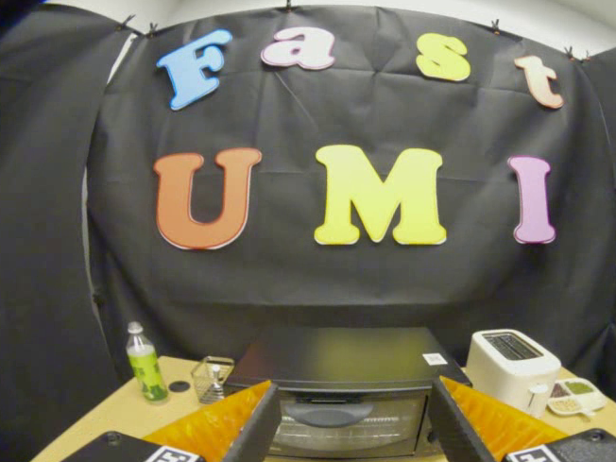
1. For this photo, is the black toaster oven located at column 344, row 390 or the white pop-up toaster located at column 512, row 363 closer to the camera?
The black toaster oven.
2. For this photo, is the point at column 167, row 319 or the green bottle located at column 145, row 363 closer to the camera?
The green bottle located at column 145, row 363.
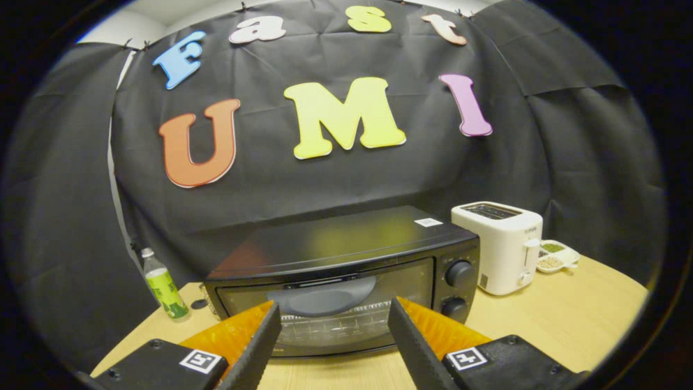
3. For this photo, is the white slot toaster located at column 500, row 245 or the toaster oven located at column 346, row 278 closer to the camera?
The toaster oven.
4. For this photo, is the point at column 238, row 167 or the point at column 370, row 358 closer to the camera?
The point at column 370, row 358.
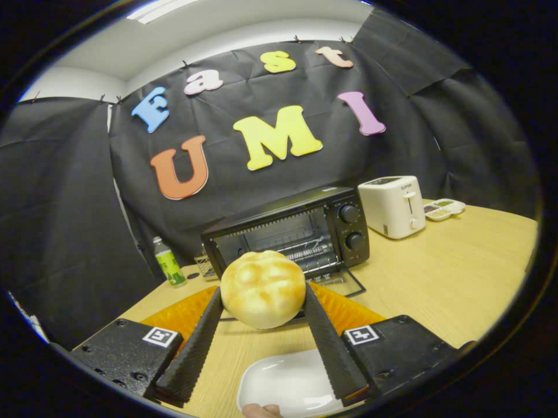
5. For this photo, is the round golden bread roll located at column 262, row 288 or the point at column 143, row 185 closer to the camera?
The round golden bread roll located at column 262, row 288.
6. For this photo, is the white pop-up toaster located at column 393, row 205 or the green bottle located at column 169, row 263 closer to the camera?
The white pop-up toaster.
